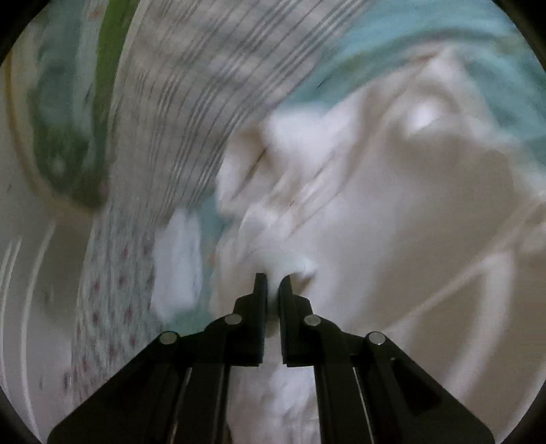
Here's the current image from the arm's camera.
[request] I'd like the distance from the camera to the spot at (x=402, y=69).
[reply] Approx. 17.4 cm.
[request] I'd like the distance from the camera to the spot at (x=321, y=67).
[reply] Approx. 28.9 cm.
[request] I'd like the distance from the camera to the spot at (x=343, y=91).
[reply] Approx. 26.7 cm.
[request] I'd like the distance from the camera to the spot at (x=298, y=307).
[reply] Approx. 9.3 cm.
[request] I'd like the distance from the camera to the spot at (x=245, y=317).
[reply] Approx. 8.7 cm.
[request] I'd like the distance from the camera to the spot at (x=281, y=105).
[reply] Approx. 36.6 cm.
